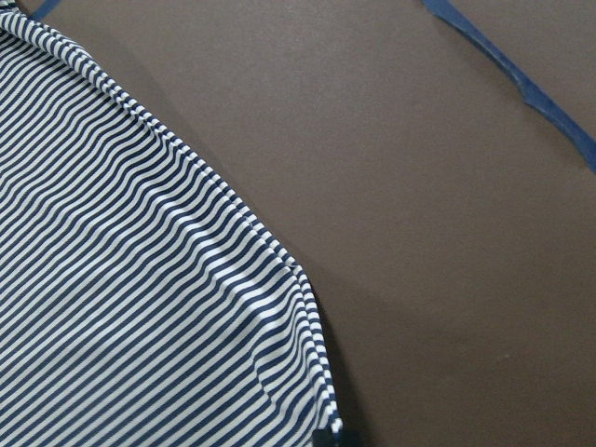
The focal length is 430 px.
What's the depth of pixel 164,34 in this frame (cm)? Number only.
27
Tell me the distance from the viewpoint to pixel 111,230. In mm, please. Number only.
245
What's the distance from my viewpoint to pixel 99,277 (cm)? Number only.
24
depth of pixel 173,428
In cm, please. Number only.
22
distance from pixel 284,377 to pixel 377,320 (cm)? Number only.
5
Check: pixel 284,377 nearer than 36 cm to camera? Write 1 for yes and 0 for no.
1
